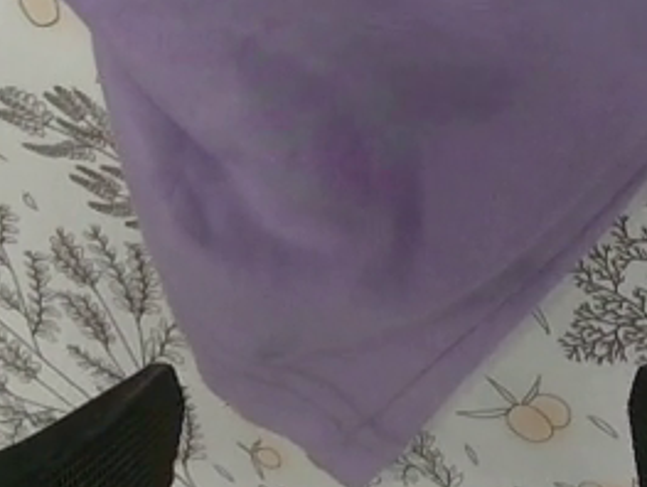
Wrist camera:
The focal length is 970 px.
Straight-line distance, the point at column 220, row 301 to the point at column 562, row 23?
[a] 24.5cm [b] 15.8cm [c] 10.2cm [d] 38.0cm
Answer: c
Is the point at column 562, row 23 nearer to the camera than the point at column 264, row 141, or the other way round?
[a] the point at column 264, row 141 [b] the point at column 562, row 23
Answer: b
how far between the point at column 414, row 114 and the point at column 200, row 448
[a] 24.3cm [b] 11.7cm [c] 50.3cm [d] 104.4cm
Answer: b
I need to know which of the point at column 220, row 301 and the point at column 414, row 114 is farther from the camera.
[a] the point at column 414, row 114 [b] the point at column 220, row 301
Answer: b
